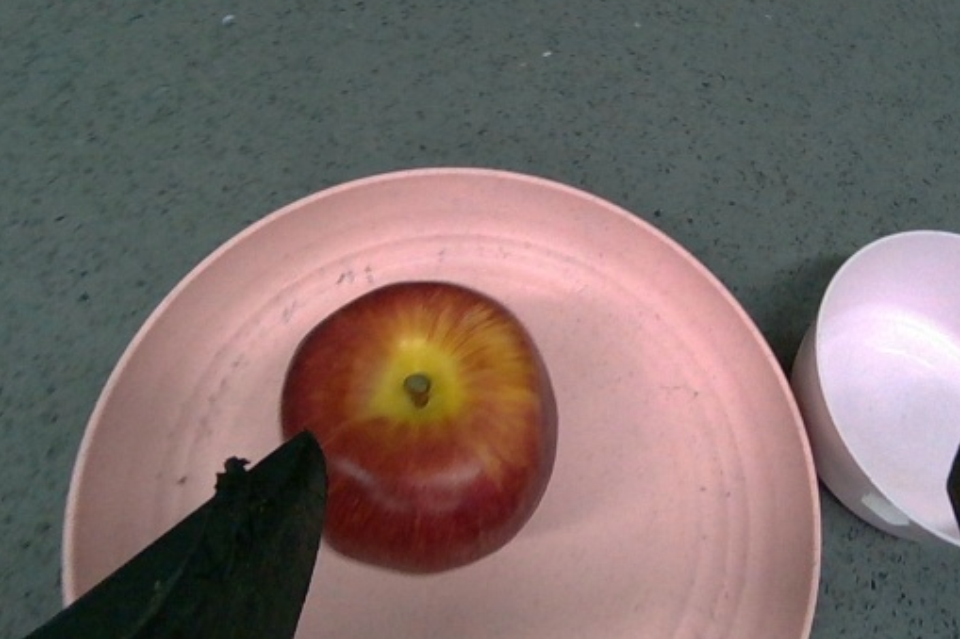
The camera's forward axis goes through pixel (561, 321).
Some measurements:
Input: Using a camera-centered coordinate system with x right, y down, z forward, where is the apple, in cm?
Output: [-3.5, 1.7, 18.8]
